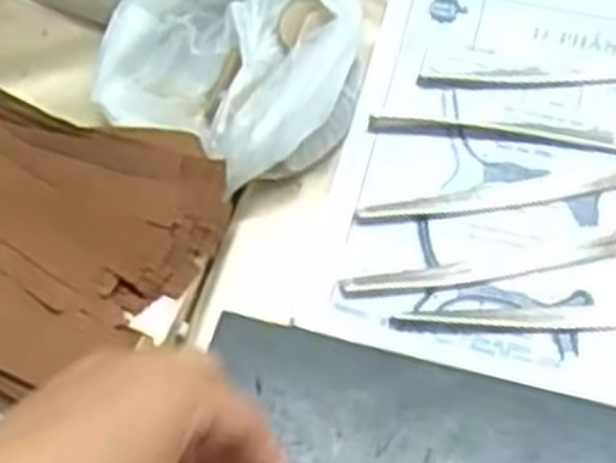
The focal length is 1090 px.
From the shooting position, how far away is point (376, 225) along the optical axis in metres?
0.480

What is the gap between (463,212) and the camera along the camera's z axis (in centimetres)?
48.4

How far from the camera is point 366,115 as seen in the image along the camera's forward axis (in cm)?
50.5

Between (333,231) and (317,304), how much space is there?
0.041 meters

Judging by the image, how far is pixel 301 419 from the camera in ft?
1.348

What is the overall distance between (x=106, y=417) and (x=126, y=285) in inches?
5.93

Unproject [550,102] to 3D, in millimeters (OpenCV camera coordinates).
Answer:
(111, -59, 513)

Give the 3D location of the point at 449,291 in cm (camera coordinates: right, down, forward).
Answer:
(6.0, 2.6, 46.4)

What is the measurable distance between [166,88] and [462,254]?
152mm

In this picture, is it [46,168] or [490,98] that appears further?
[490,98]

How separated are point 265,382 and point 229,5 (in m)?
0.176

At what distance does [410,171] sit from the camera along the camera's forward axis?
49.4cm

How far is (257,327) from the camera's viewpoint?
0.428m

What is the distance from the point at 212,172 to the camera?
0.463 m

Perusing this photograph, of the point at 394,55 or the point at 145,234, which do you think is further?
the point at 394,55

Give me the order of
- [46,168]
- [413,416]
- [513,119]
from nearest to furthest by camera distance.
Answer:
[413,416]
[46,168]
[513,119]

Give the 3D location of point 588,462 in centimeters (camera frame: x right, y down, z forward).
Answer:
(10.4, 8.6, 40.7)

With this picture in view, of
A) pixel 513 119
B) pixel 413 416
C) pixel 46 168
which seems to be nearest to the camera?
pixel 413 416

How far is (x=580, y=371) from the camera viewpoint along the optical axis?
1.456ft

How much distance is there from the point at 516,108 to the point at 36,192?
221 mm

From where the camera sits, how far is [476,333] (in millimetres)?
454

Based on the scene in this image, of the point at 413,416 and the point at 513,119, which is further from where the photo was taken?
the point at 513,119

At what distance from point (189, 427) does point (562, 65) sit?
28.6 cm
